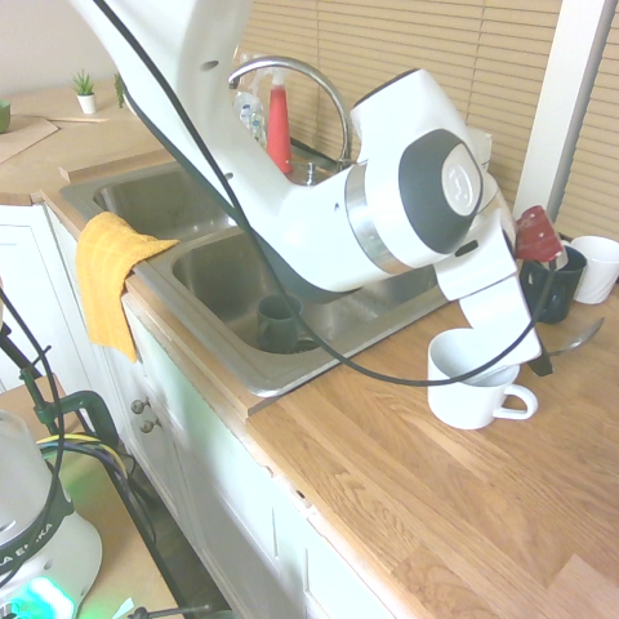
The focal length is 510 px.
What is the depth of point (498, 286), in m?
0.421
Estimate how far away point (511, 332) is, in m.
0.423
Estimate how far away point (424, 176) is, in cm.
34.4
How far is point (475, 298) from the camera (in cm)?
42.9
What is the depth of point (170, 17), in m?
0.259
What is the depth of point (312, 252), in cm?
40.1
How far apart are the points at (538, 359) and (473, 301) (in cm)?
15.6
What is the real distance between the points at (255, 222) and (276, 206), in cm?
2.2
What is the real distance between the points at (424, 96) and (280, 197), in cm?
13.9
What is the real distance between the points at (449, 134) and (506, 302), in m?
0.142
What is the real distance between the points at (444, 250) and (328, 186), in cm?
10.5
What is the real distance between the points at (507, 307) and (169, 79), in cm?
30.2
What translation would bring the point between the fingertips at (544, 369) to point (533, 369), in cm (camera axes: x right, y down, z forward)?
-1.7, -0.1, -1.0
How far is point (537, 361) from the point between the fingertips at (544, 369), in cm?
2.7
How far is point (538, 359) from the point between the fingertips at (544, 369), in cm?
3.0
